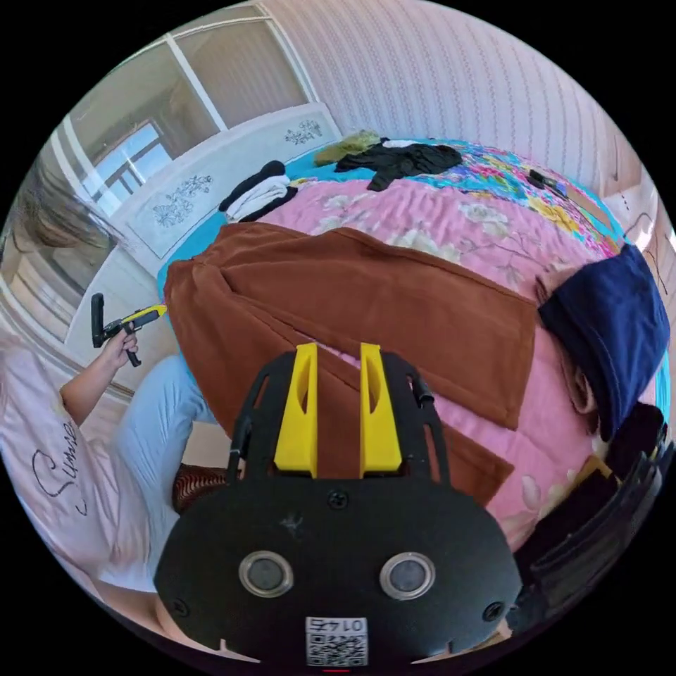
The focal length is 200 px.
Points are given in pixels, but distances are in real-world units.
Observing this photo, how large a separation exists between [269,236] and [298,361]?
513mm

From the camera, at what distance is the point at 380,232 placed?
392 millimetres

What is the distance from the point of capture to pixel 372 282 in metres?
0.322

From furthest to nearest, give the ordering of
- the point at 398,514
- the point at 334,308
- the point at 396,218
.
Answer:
the point at 396,218 > the point at 334,308 > the point at 398,514

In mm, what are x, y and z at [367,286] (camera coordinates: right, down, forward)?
(45, -98, 319)

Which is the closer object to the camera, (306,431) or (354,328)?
(306,431)

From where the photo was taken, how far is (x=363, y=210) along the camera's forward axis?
0.446 m

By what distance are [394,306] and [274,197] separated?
27.89 inches

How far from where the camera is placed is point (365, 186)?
53.0 centimetres

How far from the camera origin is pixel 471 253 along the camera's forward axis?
0.964 feet

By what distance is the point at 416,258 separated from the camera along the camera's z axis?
31.9cm

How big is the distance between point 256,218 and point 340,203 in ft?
1.194

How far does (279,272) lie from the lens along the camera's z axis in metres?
0.391

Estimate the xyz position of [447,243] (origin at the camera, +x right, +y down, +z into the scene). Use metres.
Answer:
(0.208, -0.199, 0.321)

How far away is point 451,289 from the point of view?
0.269 meters

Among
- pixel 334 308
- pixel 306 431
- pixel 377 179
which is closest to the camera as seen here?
pixel 306 431

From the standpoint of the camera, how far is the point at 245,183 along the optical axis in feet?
1.982

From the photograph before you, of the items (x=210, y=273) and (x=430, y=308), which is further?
(x=210, y=273)

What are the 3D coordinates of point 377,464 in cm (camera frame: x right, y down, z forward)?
(1.2, 4.0, 5.8)

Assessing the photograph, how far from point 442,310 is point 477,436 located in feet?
0.563

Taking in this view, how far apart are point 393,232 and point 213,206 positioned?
45.67 inches

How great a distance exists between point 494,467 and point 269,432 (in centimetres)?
23.4

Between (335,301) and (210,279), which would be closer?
(335,301)
